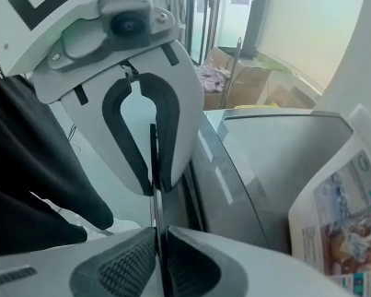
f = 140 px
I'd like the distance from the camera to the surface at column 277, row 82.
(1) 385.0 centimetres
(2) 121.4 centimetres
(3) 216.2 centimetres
2
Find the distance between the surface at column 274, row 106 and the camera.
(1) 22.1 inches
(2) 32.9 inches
2
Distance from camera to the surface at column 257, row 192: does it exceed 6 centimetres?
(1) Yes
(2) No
1
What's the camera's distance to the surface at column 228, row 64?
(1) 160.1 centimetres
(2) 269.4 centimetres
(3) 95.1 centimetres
3
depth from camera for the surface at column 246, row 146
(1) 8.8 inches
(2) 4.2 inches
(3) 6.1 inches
3
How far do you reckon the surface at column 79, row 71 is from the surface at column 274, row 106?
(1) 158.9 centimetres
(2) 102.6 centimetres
2
